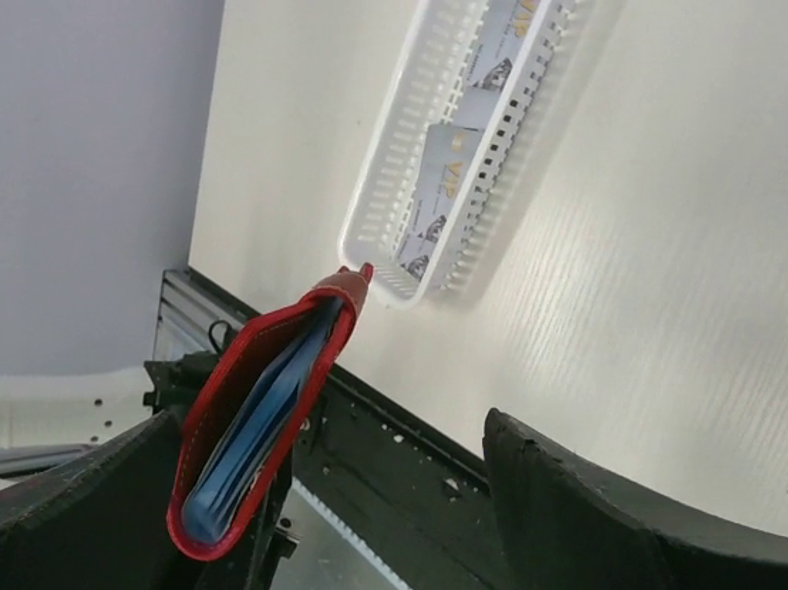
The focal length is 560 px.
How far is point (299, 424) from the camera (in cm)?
16.2
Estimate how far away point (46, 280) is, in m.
0.736
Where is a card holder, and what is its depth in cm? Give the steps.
Position in the image: (252, 405)
Endpoints: (179, 549), (313, 287)
Apparent size = sqrt((313 - 179)^2 + (549 - 287)^2) = 294 px
Physical size: about 8.5 cm
Depth = focal length * physical size / apparent size = 560 * 8.5 / 294 = 16.2 cm
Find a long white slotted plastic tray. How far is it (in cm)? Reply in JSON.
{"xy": [426, 88], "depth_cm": 42.3}
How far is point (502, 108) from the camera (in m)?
0.347
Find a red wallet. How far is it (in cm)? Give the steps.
Position in the image: (262, 340)
Endpoints: (180, 549), (314, 285)
Apparent size = sqrt((314 - 180)^2 + (549 - 285)^2) = 296 px
Physical size: about 8.6 cm
Depth = focal length * physical size / apparent size = 560 * 8.6 / 296 = 16.3 cm
